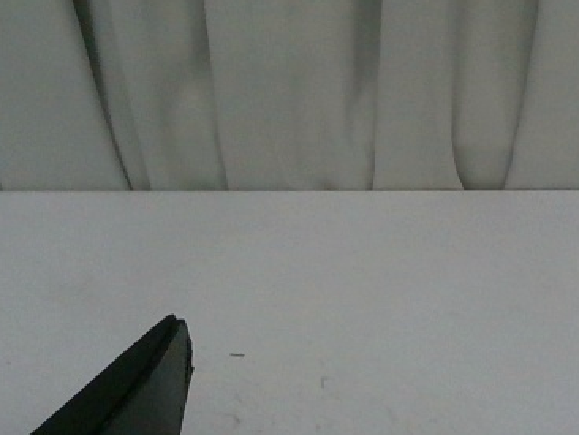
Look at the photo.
Which is farther out, the spot at pixel <351, 386> or the spot at pixel <450, 95>? the spot at pixel <450, 95>
i need the depth for the spot at pixel <287, 151> 57.6 cm
Estimate the camera's range to the spot at pixel <347, 282>. 50.1 cm
How far off is the spot at pixel <522, 208> from whoever took this picture? 56.4 cm
Could you estimate how far the spot at pixel <431, 119> is from the camera? 53.1 cm
